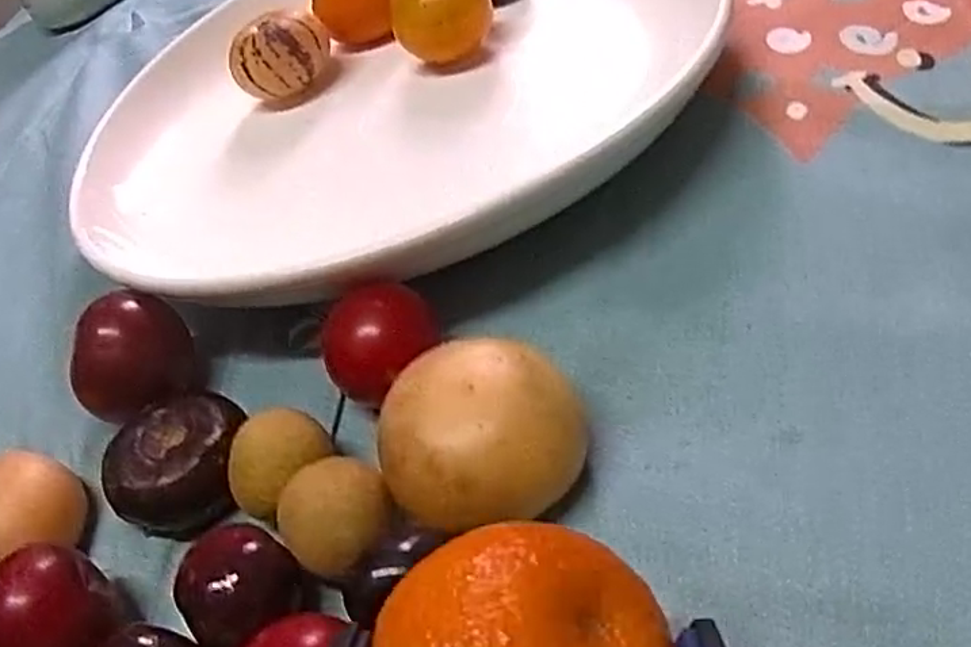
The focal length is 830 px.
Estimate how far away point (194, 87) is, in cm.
33.3
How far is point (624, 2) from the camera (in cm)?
29.4
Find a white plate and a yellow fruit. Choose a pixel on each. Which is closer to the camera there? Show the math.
White plate: pixel (404, 169), depth: about 26.9 cm
Yellow fruit: pixel (478, 425), depth: about 17.0 cm
Compare the depths: 17.0 < 26.9
Closer: yellow fruit
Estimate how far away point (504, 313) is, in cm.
22.7
